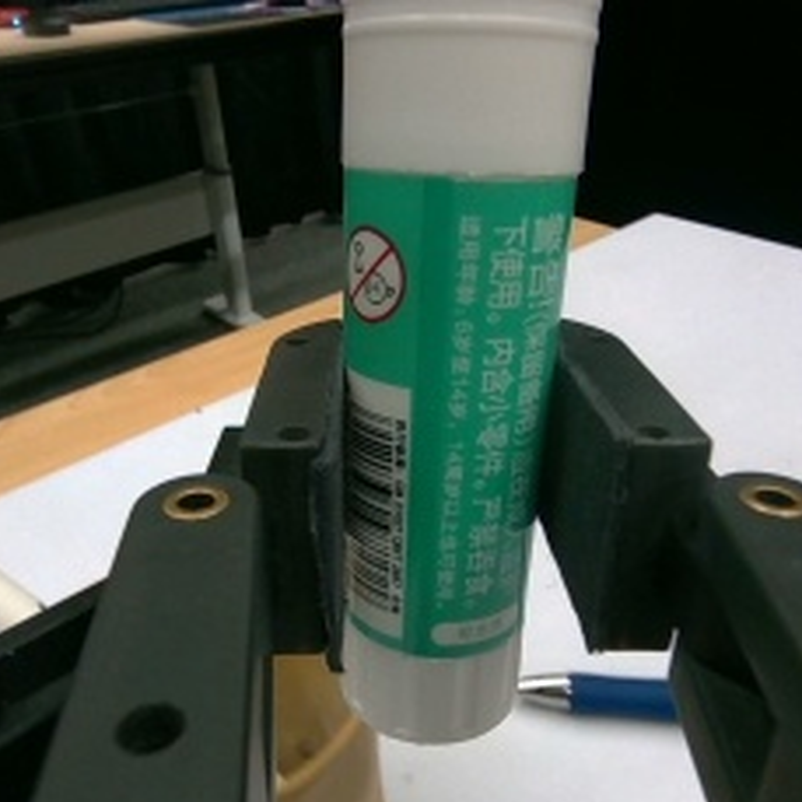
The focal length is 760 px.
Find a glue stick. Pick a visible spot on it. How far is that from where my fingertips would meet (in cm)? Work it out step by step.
Where the fingertips would meet: at (452, 434), depth: about 11.2 cm
Glue stick: at (464, 68), depth: about 6.7 cm
Ahead = object depth - fingertip depth = 6.7 - 11.2 = -4.5 cm
Right of the fingertips: about -0.3 cm
Down from the fingertips: about -3.3 cm
Straight-line distance = sqrt(ahead^2 + right^2 + down^2) = sqrt((-4.5)^2 + (-0.3)^2 + (-3.3)^2) = 5.6 cm
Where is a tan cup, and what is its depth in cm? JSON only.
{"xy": [330, 796], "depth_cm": 13.6}
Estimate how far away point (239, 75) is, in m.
2.098
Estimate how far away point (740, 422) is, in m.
0.345
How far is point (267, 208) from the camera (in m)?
2.331
